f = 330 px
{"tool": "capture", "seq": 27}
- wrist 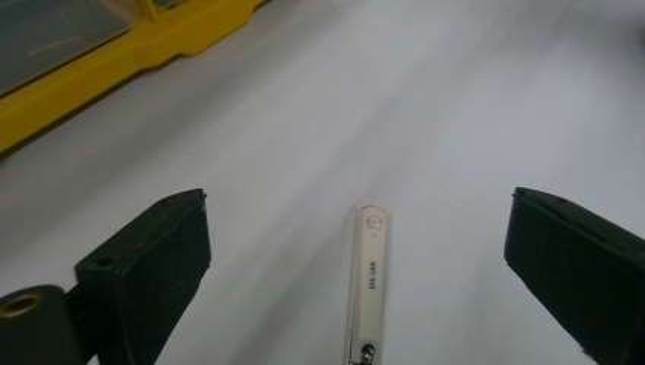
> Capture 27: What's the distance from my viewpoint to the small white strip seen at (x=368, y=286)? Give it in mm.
126
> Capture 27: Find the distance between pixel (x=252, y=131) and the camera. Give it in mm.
179
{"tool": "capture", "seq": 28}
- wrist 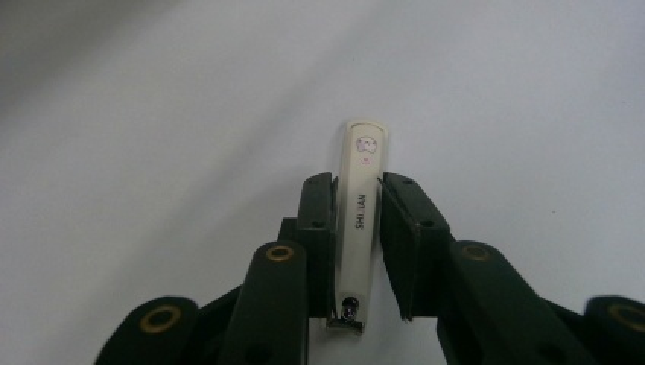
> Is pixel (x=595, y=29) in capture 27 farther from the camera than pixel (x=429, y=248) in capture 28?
yes
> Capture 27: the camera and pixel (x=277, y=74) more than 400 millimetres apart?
no
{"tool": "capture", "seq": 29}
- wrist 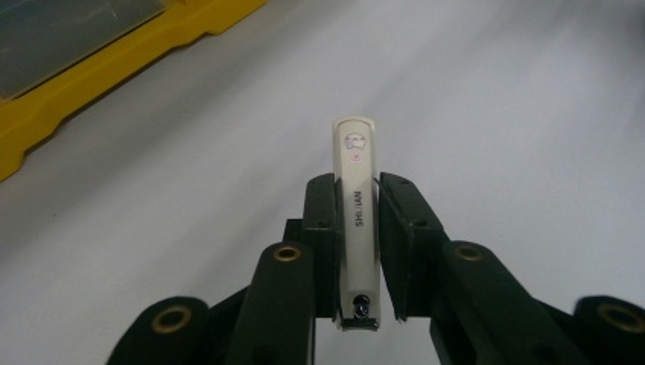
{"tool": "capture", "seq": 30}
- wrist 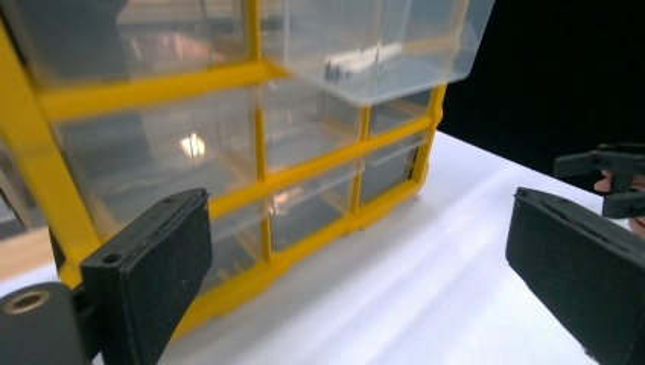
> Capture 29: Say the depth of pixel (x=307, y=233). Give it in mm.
75
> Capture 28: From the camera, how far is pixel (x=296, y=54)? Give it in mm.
134
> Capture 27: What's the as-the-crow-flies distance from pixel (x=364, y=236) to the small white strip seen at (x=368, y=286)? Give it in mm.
22
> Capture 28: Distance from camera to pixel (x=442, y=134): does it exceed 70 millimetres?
yes
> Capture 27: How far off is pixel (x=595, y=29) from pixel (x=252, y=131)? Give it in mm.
271
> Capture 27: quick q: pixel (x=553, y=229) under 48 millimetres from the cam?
no
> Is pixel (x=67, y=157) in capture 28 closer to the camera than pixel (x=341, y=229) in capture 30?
yes
